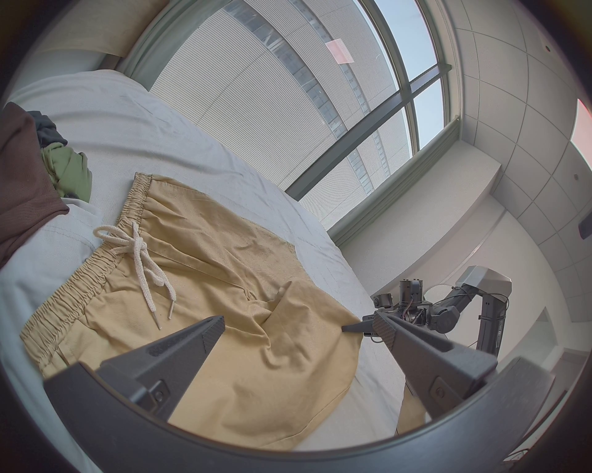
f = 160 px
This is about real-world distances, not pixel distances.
Between the spot at pixel x=401, y=119 and the spot at pixel x=324, y=109, the distance is 102.4 centimeters.
In this photo, of the spot at pixel x=212, y=115 and the spot at pixel x=228, y=285, the more distant one is the spot at pixel x=212, y=115.
Of the spot at pixel x=210, y=122 and the spot at pixel x=372, y=111, the one with the larger depth is the spot at pixel x=372, y=111.
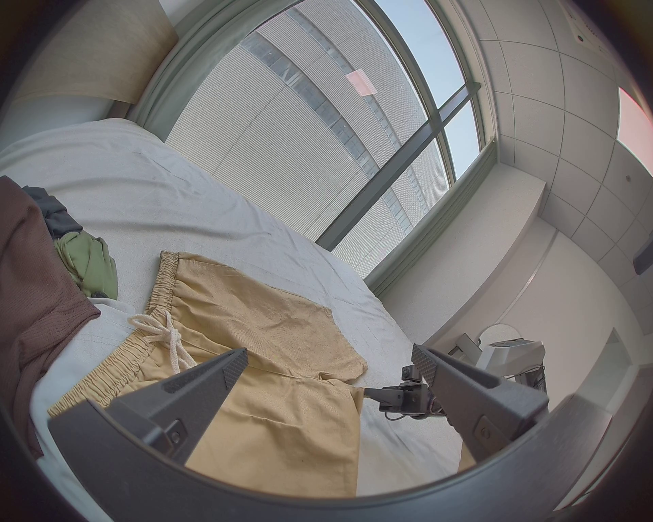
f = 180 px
Between the spot at pixel x=289, y=196 and the spot at pixel x=405, y=287, the distance is 172.2 centimeters.
In this photo, of the spot at pixel x=417, y=337 and the spot at pixel x=290, y=112, the more distant one is the spot at pixel x=417, y=337.
Of the spot at pixel x=404, y=180 and the spot at pixel x=408, y=215, the one with the larger depth is the spot at pixel x=408, y=215.
